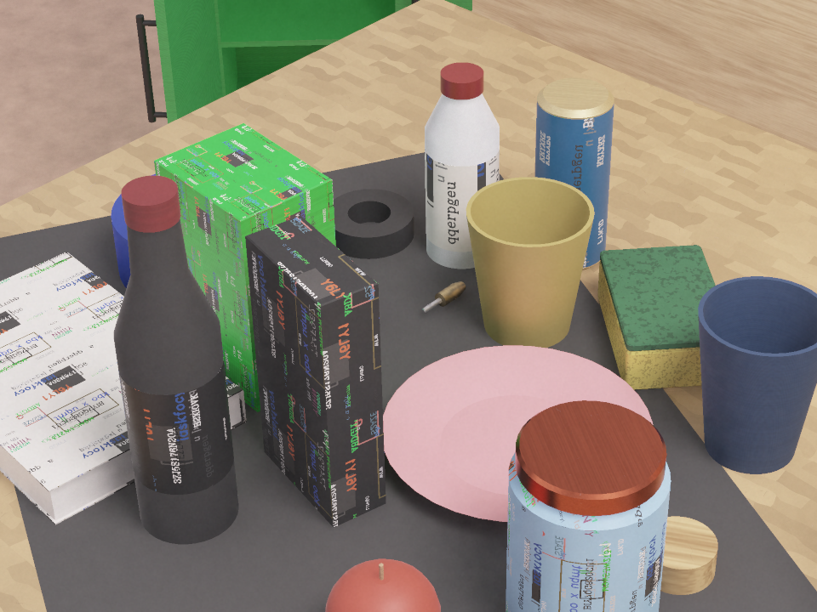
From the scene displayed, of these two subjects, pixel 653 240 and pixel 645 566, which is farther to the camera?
pixel 653 240

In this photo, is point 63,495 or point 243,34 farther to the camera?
point 243,34

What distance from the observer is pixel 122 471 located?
1078mm

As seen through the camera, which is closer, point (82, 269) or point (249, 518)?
point (249, 518)

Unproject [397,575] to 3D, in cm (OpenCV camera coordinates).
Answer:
(-0.6, 14.5, 93.7)

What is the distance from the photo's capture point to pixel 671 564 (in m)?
0.992

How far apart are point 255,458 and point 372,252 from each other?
0.230m

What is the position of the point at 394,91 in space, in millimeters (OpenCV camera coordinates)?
(-12, -182, 1480)

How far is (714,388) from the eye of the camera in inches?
41.49

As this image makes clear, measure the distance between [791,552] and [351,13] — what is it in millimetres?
1776

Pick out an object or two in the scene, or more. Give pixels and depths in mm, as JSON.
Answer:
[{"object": "box", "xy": [318, 368], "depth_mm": 984}]

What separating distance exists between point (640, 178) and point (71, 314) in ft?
1.507

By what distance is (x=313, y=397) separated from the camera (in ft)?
3.298

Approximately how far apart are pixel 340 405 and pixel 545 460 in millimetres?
148

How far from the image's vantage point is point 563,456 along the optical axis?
90.5 centimetres

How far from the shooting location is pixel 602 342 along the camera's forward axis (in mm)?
1193

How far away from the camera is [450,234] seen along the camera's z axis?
1.250 meters

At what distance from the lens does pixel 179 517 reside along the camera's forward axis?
102.9 centimetres
